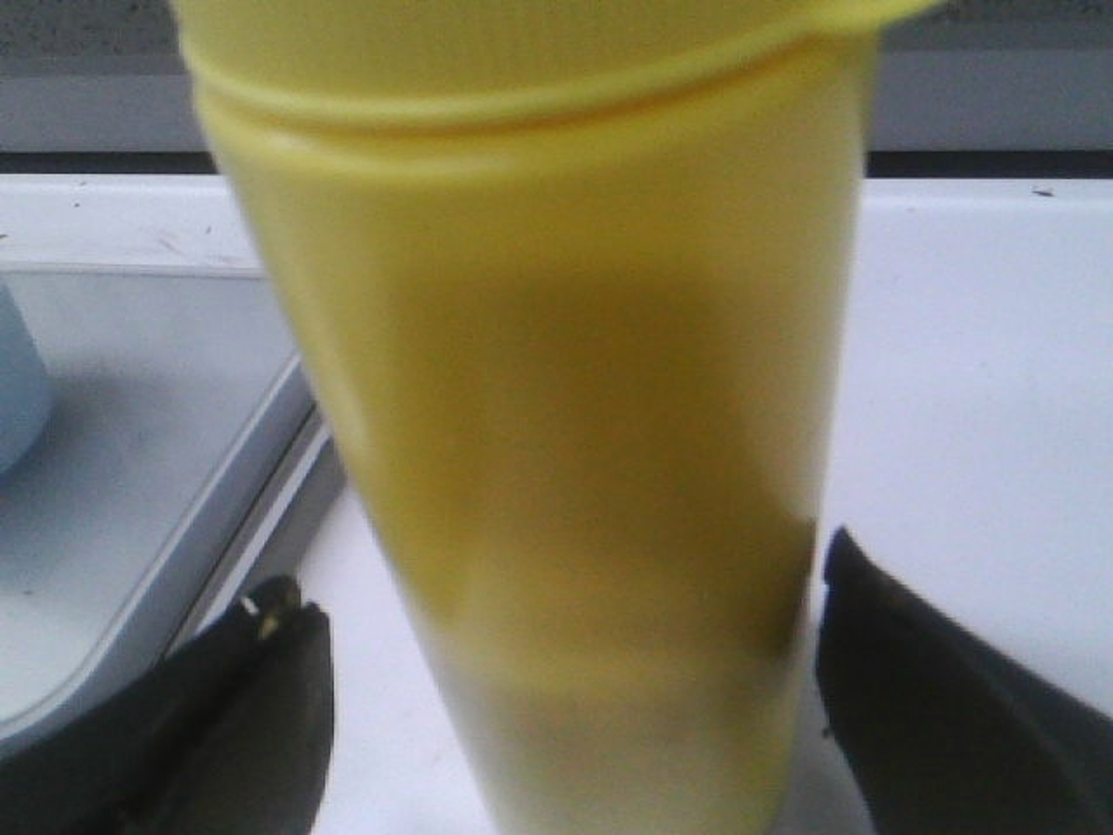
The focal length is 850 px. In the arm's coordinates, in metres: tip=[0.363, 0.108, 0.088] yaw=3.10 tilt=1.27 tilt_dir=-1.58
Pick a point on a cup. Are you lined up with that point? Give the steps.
Cup: at (550, 227)
Going straight down, the gripper lands: below the image
Gap right in the image: about 0.005 m
Gap up in the image: about -0.012 m (measured in the arm's xy plane; from this camera angle, the point appears above the landing spot)
Image right, in the arm's axes = (cos(yaw), sin(yaw)) = (cos(3.10), sin(3.10)) = (-0.999, 0.042)
Image up, in the arm's axes = (-sin(yaw), cos(yaw)) = (-0.042, -0.999)
Move = gap right * image right + gap up * image up = 0.005 * (-0.999, 0.042) + (-0.012) * (-0.042, -0.999) = (-0.004, 0.012) m
New position = tip + move = (0.363, 0.108) + (-0.004, 0.012) = (0.359, 0.120) m
Length of the move = sqrt((-0.004)^2 + 0.012^2) = 0.013 m
Lined up (within 0.02 m)? 0.013 < 0.02, so yes
